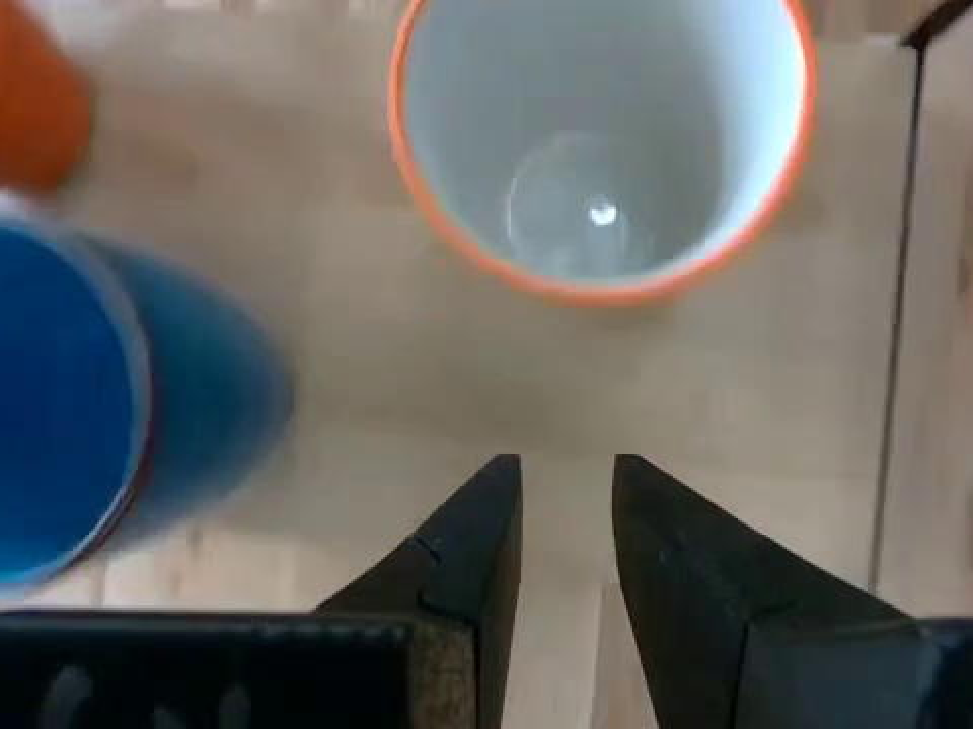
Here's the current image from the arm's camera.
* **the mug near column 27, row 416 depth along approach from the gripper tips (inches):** 3
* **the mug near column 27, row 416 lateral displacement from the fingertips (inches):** 6 left
